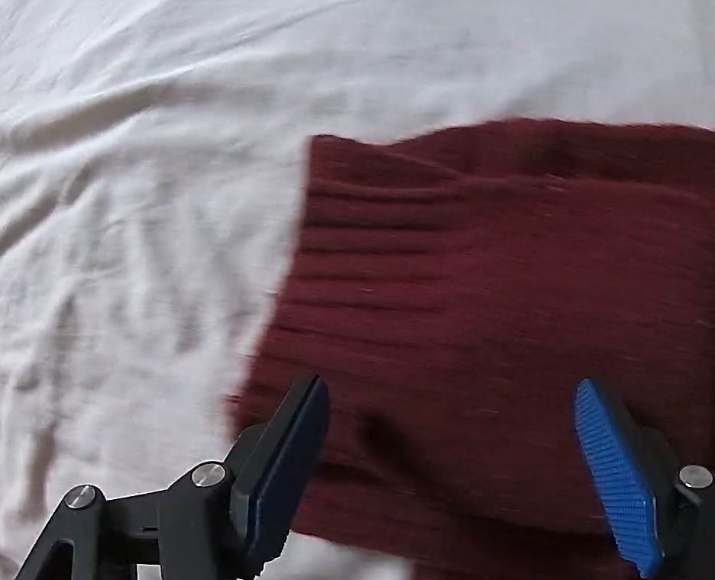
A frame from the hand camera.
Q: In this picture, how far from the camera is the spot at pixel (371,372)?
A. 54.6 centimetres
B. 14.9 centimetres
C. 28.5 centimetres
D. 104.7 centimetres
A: B
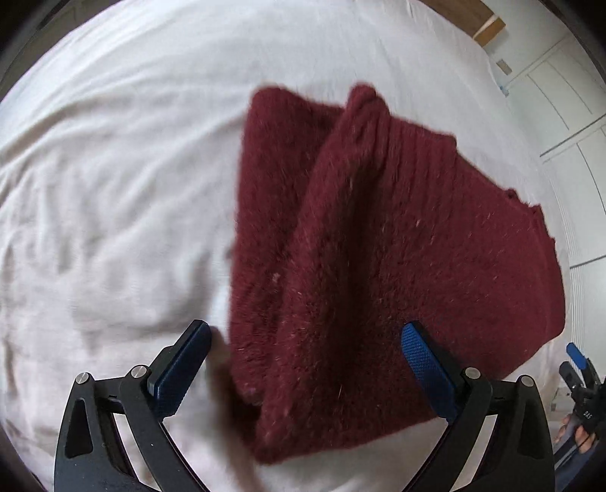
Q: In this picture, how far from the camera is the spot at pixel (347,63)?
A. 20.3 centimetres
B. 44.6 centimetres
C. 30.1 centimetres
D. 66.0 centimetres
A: A
